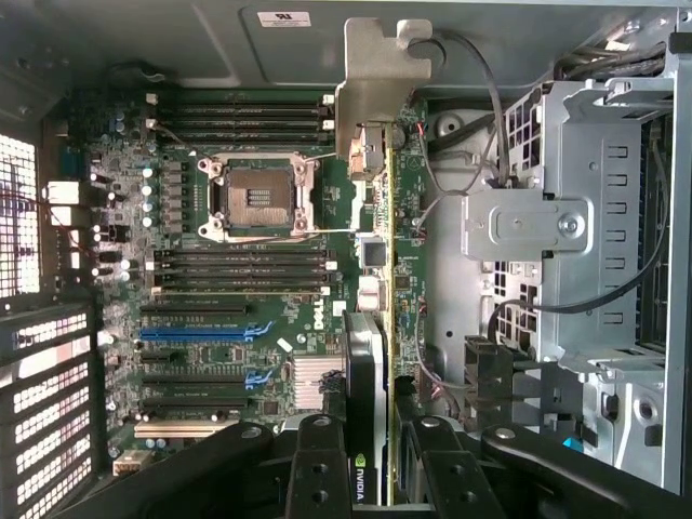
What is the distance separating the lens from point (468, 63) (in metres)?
0.306

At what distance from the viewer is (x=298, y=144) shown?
0.360 metres

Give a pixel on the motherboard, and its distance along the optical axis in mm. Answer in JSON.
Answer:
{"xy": [271, 325], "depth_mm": 366}

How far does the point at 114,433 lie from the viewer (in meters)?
0.368

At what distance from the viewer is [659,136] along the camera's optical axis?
27.7cm

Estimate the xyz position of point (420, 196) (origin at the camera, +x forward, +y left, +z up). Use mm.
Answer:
(362, -64, 58)

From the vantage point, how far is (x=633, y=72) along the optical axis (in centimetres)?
25.9

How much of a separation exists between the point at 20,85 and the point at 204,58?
120 millimetres

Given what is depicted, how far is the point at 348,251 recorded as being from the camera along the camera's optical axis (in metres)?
0.366

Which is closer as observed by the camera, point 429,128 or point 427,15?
point 427,15

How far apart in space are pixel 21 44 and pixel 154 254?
0.160 m

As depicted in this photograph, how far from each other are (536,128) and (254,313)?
26.3 centimetres

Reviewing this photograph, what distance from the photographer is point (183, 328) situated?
1.196 feet

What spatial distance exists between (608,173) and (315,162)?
218 mm

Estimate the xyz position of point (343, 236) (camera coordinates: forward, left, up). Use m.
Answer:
(0.365, 0.001, 0.024)

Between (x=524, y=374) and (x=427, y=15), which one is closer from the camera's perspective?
(x=427, y=15)

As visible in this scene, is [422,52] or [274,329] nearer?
[422,52]

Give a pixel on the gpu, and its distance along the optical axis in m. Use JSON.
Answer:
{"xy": [367, 362], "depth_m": 0.133}

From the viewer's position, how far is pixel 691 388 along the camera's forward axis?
23.0 centimetres
